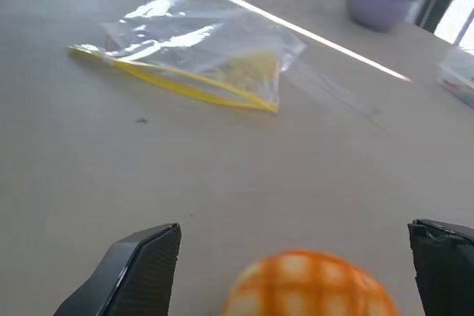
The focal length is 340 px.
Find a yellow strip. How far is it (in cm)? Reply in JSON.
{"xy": [134, 69], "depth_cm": 32.0}
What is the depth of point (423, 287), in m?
0.092
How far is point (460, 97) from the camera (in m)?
0.496
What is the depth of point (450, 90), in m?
0.502
